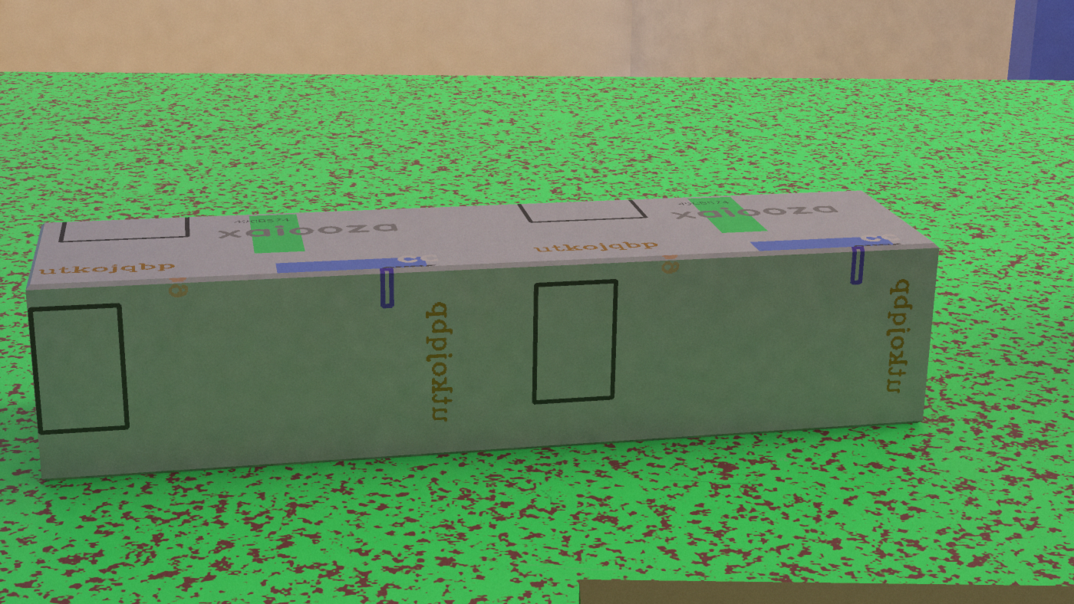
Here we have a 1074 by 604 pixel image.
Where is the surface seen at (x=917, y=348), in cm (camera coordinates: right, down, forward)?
(7.8, 1.0, 35.7)

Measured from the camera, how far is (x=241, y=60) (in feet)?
12.953

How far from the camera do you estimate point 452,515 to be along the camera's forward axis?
1.048ft

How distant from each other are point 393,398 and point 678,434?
0.059 metres

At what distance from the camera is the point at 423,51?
4258 mm

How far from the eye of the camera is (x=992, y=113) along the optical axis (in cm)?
64.0

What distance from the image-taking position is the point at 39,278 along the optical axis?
321mm

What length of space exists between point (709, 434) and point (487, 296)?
0.056m

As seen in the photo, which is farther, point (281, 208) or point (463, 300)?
point (281, 208)

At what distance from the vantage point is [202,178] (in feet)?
1.765

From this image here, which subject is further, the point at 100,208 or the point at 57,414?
the point at 100,208

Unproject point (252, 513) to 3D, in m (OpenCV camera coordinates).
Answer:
(-0.052, 0.039, 0.319)

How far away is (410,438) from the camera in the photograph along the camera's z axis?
0.342m

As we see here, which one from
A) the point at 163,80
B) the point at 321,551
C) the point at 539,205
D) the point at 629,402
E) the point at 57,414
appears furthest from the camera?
the point at 163,80

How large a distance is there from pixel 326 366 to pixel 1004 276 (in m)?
0.206

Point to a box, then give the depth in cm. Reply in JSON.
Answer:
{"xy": [471, 329], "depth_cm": 33.7}

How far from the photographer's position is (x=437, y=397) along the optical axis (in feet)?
1.115

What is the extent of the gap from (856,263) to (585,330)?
0.185 ft
